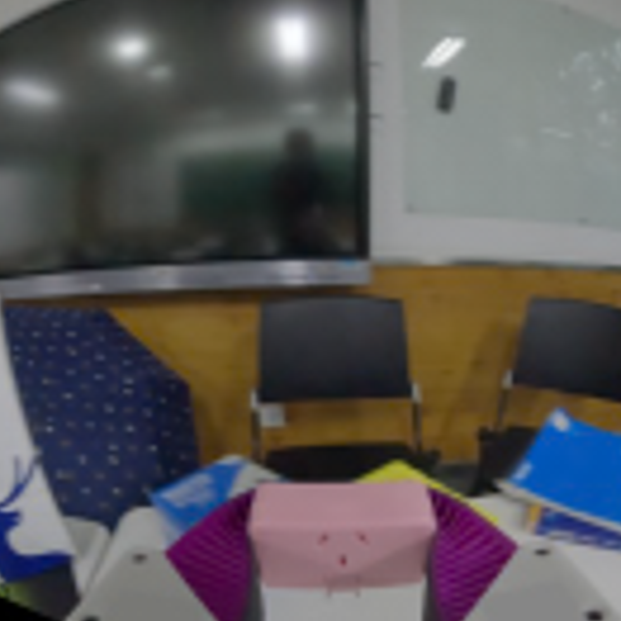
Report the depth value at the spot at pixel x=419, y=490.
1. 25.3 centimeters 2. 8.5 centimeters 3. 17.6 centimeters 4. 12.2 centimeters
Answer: 4. 12.2 centimeters
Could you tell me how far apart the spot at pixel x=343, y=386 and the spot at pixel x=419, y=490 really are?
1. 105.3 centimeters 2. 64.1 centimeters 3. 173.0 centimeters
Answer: 1. 105.3 centimeters
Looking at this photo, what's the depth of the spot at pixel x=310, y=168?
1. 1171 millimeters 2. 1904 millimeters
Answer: 1. 1171 millimeters
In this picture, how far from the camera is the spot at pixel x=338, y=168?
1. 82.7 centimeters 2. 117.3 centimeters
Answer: 2. 117.3 centimeters
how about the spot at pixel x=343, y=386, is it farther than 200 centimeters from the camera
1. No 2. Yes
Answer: 1. No
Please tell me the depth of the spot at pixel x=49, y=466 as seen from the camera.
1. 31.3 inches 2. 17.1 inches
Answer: 1. 31.3 inches
